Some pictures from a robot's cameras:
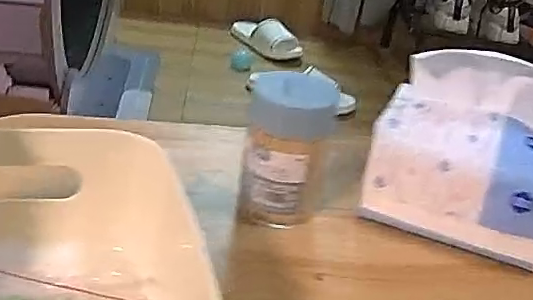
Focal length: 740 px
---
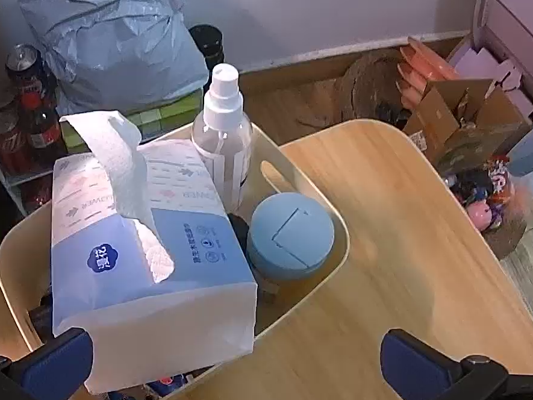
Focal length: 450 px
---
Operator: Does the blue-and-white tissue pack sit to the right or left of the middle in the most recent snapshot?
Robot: left
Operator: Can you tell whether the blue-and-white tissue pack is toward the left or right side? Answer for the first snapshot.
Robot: right
